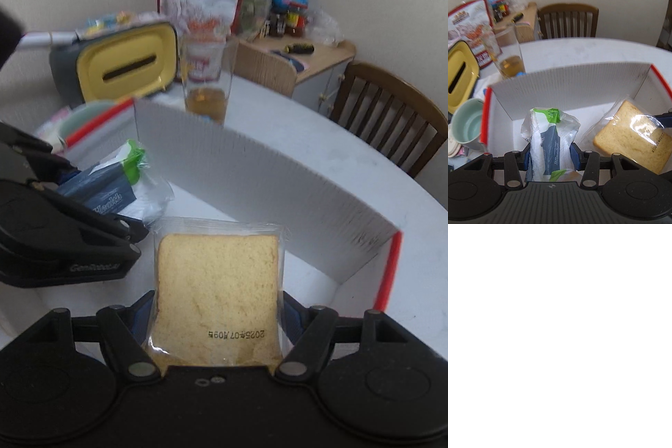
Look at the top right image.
Operator: If I drew a straight line from the white box located at column 570, row 82 to the crinkly packet located at column 550, row 143, how long would it be? Report lengths in metres.
Robot: Roughly 0.117 meters.
Operator: Measure how far pixel column 543, row 154 and pixel column 576, row 160 are from each other. Report lengths in metres.
Robot: My estimate is 0.030 meters.
Operator: am i right that pixel column 543, row 154 is further from camera than the white box located at column 570, row 82
Robot: No.
